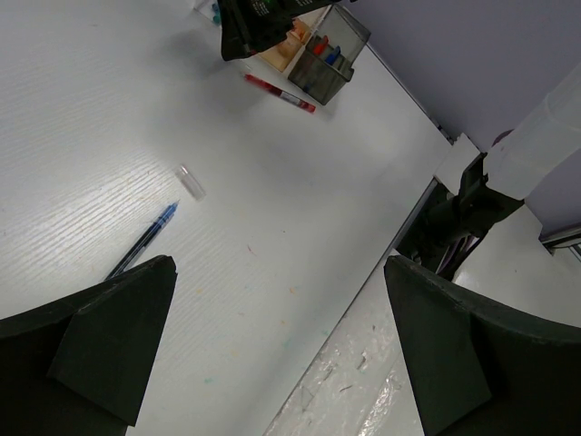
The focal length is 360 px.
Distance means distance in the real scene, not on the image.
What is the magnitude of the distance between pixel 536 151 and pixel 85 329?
44.9cm

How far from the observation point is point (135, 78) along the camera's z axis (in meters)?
0.408

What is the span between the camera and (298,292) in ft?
1.341

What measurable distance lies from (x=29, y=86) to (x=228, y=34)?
0.226 meters

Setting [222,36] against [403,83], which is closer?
[222,36]

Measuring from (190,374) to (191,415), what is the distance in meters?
0.033

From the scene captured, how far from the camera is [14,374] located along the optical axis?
0.066m

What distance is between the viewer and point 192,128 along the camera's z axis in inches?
16.58

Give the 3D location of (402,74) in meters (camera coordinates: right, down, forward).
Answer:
(0.232, -0.316, 0.748)

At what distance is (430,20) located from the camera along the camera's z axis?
26.10 inches

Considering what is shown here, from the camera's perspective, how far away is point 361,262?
1.554 feet

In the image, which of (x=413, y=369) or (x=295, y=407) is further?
(x=295, y=407)

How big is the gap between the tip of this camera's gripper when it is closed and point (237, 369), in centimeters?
23.6

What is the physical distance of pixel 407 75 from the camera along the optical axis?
2.444 feet

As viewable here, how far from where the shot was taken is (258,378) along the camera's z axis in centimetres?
34.9

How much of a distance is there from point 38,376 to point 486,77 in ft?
2.584

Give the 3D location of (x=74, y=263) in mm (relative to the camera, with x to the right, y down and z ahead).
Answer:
(-191, 36, 309)

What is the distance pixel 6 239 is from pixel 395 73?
0.729 m

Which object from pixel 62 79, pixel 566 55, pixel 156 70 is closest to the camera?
pixel 62 79

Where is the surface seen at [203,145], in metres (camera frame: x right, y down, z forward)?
(-0.106, -0.092, 0.420)

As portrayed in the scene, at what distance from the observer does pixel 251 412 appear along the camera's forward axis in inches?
13.16

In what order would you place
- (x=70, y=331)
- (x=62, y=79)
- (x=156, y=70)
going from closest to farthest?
1. (x=70, y=331)
2. (x=62, y=79)
3. (x=156, y=70)

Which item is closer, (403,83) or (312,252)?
(312,252)

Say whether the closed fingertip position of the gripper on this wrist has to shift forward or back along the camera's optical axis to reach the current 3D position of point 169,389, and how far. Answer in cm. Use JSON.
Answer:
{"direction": "forward", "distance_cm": 15.8}

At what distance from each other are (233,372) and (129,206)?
192mm

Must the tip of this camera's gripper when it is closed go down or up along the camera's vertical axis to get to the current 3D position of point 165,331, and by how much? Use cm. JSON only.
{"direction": "down", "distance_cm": 8.3}

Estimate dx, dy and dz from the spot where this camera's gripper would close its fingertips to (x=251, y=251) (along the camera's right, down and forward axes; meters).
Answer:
(-0.040, 0.015, 0.250)
